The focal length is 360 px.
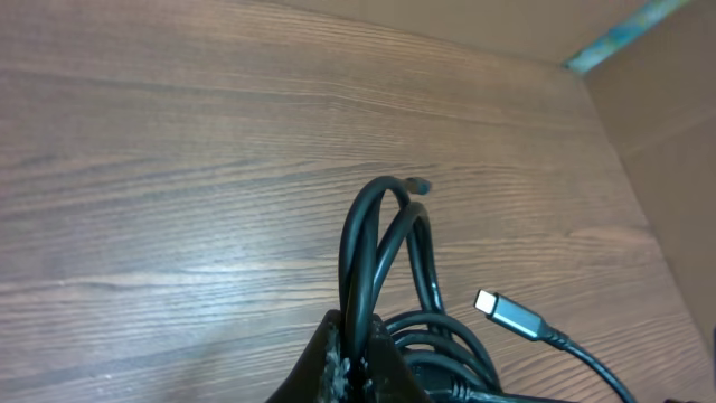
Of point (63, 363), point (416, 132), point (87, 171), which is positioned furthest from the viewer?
point (416, 132)

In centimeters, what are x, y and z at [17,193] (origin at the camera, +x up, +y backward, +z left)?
(0.8, -31.7, 30.1)

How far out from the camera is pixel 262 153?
1.408ft

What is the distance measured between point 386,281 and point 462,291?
0.113m

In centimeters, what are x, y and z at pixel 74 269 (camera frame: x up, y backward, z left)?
(-5.9, -31.4, 24.9)

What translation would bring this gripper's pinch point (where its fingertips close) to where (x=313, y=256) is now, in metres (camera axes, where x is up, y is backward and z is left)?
(-0.028, -0.314, 0.050)

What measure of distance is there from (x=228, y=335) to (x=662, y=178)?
816 mm

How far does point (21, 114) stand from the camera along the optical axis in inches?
13.43

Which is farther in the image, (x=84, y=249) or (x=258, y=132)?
(x=258, y=132)

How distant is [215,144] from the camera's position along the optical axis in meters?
0.409

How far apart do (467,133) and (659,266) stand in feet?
1.540

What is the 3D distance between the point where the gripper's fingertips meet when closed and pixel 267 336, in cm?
29.6

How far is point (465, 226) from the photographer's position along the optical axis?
0.519 meters

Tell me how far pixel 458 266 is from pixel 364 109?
0.837 feet

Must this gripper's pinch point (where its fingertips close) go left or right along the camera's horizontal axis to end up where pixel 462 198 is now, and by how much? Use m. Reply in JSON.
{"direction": "right", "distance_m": 0.153}

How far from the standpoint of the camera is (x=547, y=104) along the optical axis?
730 mm

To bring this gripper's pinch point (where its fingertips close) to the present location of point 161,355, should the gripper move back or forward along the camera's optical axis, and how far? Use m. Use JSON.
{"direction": "forward", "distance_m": 0.222}

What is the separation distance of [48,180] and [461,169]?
49.7 centimetres

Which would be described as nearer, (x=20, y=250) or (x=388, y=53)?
(x=20, y=250)

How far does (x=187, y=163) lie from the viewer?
0.389 m

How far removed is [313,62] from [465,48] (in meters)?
0.327

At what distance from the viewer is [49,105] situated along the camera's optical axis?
0.354 meters

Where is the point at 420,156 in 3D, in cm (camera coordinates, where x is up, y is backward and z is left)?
(6.7, -53.2, -8.9)

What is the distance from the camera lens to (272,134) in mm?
444

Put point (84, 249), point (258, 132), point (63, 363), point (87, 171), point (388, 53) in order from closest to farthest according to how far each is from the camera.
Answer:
1. point (63, 363)
2. point (84, 249)
3. point (87, 171)
4. point (258, 132)
5. point (388, 53)

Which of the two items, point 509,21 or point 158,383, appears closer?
point 158,383

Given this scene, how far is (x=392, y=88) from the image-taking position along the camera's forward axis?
1.838ft
